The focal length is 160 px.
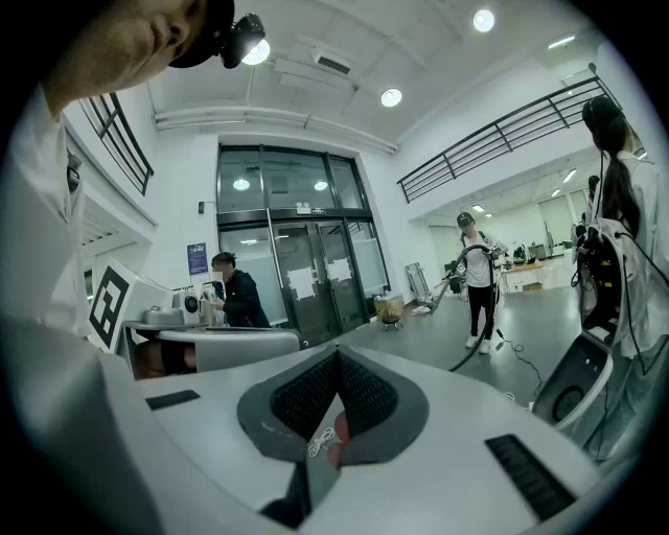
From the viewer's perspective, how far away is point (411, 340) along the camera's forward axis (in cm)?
224.1

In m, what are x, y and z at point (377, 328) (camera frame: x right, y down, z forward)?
(0.849, 1.244, 3.042)

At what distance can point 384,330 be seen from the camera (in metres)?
2.864

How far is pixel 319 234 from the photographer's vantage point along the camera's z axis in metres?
3.268

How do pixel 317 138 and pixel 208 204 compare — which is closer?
pixel 208 204

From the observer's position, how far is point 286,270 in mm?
2848

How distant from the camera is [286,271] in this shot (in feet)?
9.338

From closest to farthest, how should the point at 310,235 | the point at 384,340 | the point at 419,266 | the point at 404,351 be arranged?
the point at 404,351 < the point at 384,340 < the point at 310,235 < the point at 419,266

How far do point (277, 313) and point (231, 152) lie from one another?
11.804ft

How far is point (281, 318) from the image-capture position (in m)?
2.697

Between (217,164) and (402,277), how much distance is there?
4939 mm

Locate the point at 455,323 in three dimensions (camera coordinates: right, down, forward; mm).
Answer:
(2069, 973, 2287)

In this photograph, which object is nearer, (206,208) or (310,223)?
(206,208)

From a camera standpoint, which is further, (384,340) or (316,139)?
(316,139)

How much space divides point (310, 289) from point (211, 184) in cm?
262.8

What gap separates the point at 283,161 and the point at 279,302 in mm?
3190

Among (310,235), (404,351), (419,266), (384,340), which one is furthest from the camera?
(419,266)

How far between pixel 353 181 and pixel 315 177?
1153 mm

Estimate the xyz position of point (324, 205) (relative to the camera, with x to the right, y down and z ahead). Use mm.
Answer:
(-268, -1453, 3545)

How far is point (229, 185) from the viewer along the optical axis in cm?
259.0

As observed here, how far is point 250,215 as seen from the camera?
2.592 metres

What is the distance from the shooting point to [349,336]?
297.3 centimetres

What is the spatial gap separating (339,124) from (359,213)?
237.3 cm
